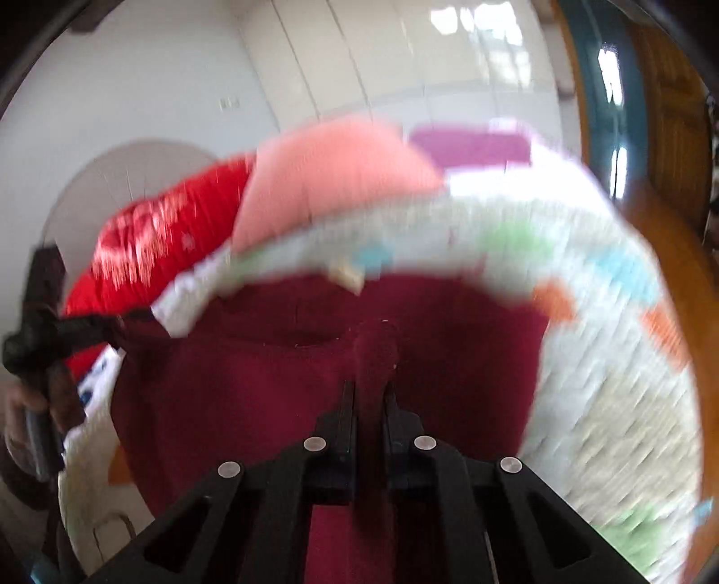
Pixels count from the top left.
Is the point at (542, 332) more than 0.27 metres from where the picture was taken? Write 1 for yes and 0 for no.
0

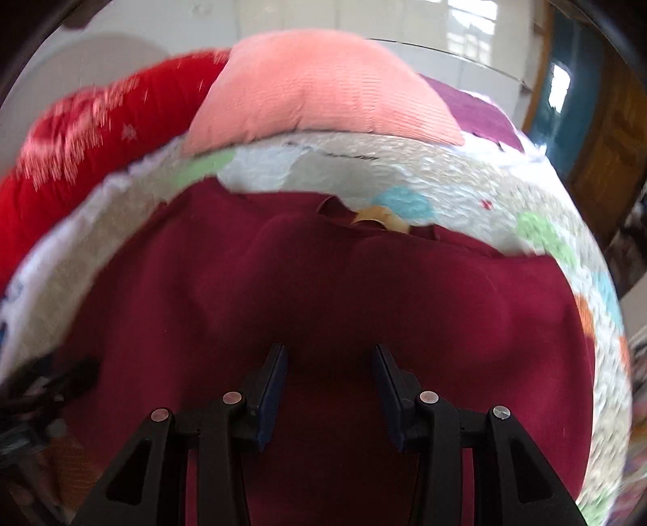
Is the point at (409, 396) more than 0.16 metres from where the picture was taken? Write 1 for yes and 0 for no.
0

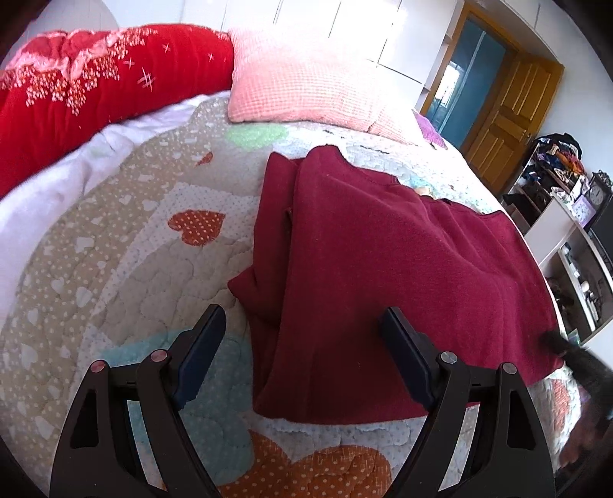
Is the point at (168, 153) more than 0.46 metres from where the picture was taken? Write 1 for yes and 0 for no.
0

